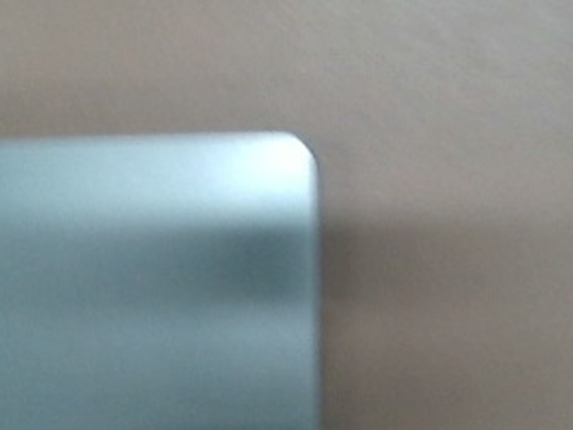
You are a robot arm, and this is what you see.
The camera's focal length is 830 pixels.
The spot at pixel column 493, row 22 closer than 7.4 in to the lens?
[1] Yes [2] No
2
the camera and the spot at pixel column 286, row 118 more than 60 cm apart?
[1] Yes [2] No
2
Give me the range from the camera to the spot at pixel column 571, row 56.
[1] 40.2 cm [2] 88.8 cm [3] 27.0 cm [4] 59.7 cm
3
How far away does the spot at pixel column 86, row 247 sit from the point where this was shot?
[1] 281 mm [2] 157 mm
1
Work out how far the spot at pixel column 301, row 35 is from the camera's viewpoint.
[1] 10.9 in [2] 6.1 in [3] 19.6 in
1
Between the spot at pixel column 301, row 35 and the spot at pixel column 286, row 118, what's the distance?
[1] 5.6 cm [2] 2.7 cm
2
